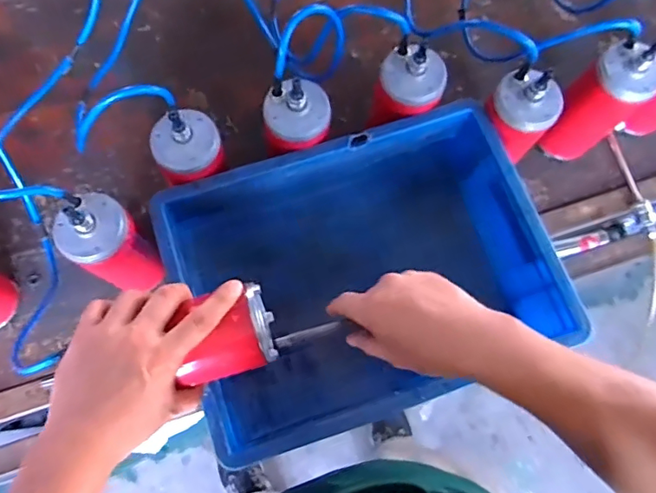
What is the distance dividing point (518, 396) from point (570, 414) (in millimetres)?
36

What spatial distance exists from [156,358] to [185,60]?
0.523 meters

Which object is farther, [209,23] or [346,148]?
[209,23]

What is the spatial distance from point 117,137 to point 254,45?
0.813 feet

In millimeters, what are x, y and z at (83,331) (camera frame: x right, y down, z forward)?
(-207, 72, 413)

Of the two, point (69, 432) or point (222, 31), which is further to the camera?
point (222, 31)

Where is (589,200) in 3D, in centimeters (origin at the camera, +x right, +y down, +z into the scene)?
(37.1, -6.5, 73.7)

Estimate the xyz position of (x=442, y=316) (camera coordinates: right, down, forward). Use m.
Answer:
(0.093, 0.057, 0.419)

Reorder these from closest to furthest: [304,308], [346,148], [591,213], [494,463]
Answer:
[346,148]
[304,308]
[591,213]
[494,463]

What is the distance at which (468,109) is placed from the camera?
1.926 feet

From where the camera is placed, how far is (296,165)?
581mm

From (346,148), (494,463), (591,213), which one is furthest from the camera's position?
(494,463)

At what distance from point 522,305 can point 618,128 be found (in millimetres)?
315

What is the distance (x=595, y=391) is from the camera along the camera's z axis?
37.3cm

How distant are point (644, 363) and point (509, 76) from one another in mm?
1238

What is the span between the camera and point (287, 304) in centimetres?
63.6

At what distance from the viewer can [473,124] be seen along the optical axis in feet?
1.937

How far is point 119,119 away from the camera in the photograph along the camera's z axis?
2.379ft

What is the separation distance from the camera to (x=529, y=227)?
564mm

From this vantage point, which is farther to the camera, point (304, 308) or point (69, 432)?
point (304, 308)

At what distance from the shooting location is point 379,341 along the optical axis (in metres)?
0.447

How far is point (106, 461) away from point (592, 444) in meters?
0.357

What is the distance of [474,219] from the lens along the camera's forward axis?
0.641m
